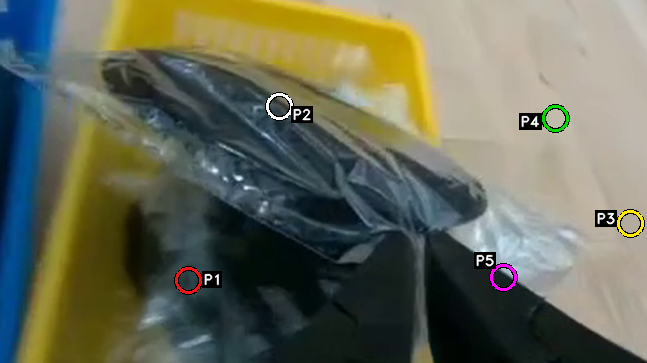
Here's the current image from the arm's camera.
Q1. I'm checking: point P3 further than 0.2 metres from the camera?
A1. yes

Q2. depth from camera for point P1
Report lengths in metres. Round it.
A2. about 0.15 metres

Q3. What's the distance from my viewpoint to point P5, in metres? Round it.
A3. about 0.08 metres

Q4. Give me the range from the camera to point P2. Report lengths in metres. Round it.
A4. about 0.14 metres

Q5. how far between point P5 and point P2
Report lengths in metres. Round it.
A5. about 0.08 metres

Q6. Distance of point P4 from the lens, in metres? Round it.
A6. about 0.31 metres

